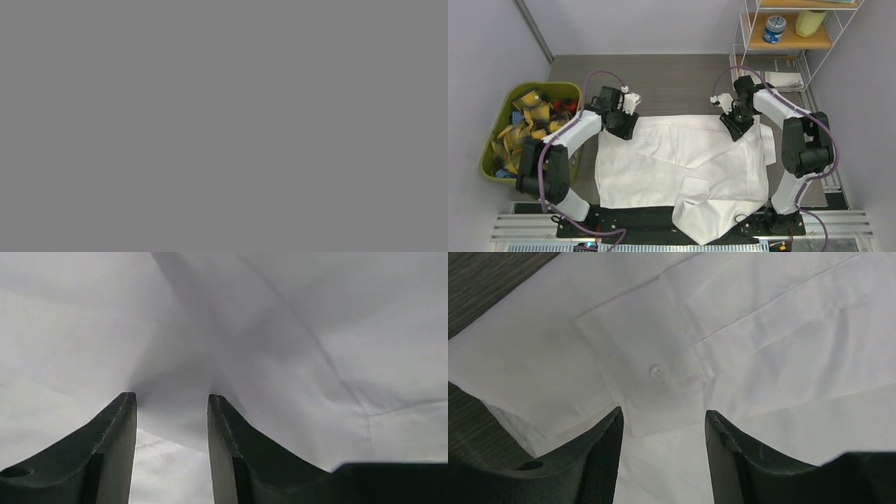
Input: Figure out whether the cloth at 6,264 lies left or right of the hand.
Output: left
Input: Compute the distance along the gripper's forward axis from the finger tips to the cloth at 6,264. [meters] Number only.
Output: 0.050
